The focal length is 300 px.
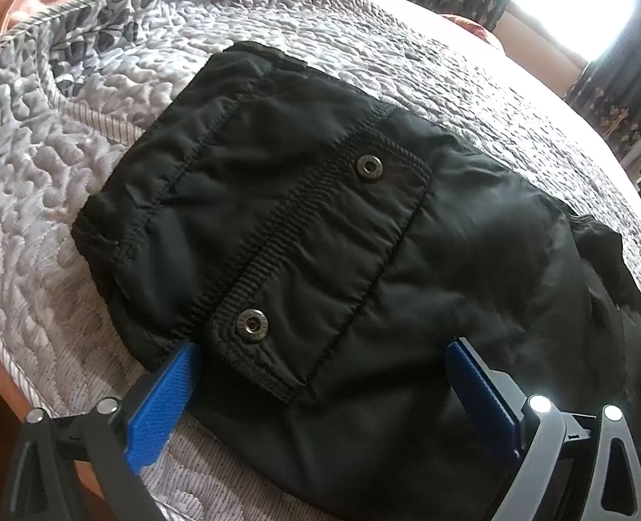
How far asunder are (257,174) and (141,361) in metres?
0.09

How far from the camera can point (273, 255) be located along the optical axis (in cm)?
11.5

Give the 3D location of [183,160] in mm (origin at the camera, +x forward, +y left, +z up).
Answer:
(118, 60, 44)

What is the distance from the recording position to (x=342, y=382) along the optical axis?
107mm

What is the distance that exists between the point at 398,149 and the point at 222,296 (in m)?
0.10

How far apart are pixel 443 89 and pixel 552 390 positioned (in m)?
0.34

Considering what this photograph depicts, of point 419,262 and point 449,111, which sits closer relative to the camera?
point 419,262

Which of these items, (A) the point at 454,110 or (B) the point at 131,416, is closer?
(B) the point at 131,416

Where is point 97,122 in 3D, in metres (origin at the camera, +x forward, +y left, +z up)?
(0.162, 0.165, 0.101)

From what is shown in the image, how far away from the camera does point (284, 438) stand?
10.0 centimetres

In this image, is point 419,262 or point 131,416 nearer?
point 131,416

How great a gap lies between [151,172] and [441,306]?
137 millimetres

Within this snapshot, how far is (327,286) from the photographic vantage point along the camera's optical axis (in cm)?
11.5

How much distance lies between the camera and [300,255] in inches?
4.59

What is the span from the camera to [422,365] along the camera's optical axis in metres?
0.11

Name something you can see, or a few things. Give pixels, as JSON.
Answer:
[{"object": "grey quilted bedspread", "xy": [53, 175]}]

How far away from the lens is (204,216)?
4.51 inches

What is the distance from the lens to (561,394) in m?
0.11
